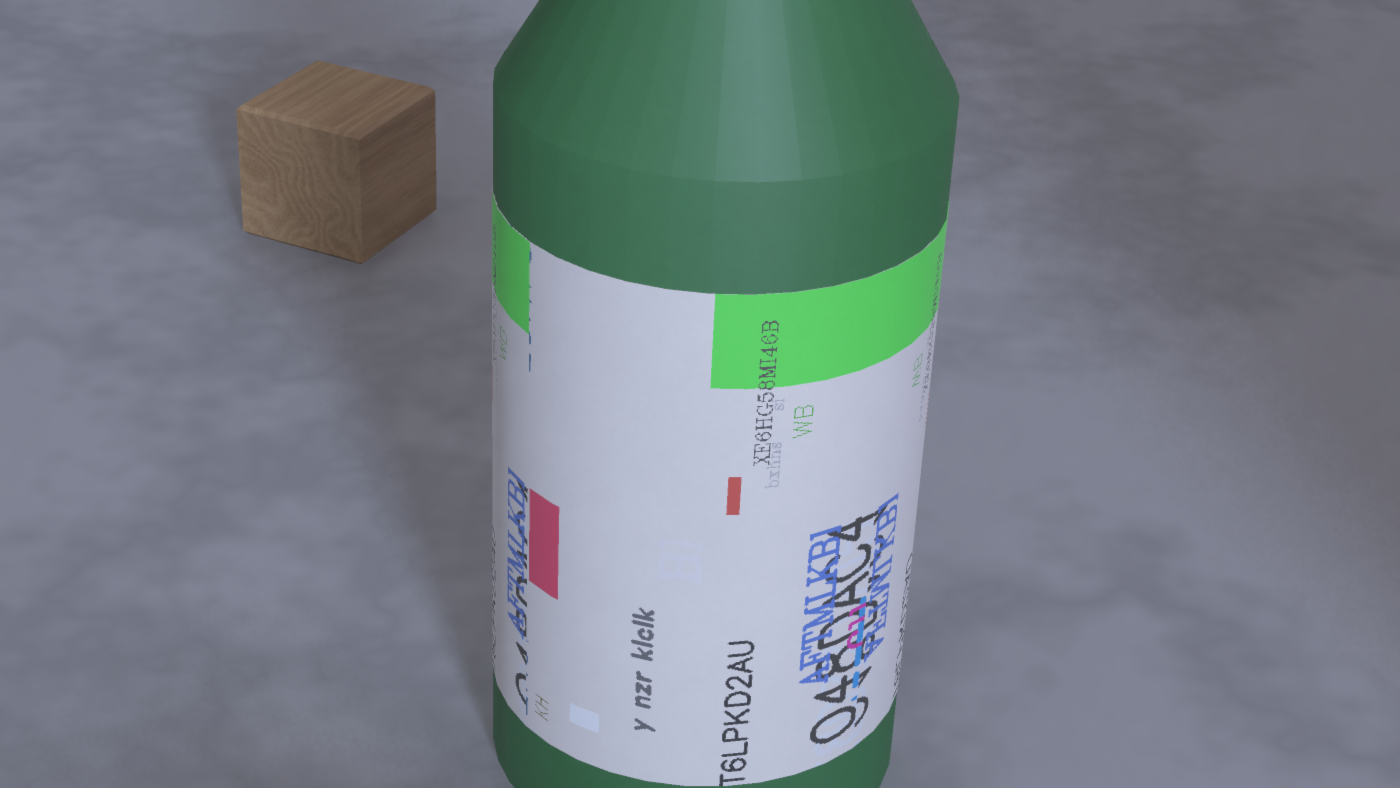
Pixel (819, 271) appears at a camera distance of 32 centimetres.
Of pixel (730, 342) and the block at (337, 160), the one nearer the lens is pixel (730, 342).
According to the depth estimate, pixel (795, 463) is 33 centimetres from the camera.
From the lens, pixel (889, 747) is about 39 centimetres away.
